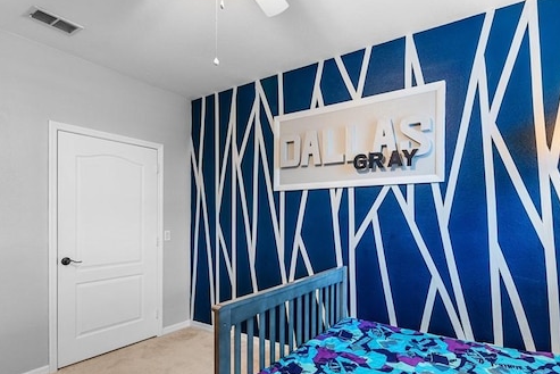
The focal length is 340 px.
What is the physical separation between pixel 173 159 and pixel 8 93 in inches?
56.3

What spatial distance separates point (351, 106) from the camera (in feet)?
8.90

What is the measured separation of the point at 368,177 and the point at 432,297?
0.96 m

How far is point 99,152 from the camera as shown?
10.2ft

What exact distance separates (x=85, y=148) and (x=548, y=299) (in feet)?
11.6

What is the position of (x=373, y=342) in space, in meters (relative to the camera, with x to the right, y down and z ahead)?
(0.55, 0.92, 1.95)

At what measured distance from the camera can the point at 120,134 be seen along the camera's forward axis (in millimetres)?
3291

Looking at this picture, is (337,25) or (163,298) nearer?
(337,25)

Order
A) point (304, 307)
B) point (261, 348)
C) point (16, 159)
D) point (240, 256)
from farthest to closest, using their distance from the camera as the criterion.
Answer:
point (240, 256) → point (16, 159) → point (304, 307) → point (261, 348)

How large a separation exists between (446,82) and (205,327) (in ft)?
10.6

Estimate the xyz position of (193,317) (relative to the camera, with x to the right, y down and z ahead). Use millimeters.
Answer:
(-942, 1444, 3778)

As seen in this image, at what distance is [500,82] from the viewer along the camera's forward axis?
2092 mm

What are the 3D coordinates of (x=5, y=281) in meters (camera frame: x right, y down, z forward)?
(-1.95, 0.68, 2.55)

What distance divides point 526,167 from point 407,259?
946 mm

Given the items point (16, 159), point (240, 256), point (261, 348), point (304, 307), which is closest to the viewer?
point (261, 348)

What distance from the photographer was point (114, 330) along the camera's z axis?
314cm

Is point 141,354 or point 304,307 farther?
point 141,354

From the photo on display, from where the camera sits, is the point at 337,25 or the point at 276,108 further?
the point at 276,108

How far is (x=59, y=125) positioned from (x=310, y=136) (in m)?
2.03

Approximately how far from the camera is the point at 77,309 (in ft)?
9.57

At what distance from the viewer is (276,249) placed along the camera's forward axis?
3.10 metres

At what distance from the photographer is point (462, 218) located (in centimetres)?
217

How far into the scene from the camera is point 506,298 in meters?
2.00
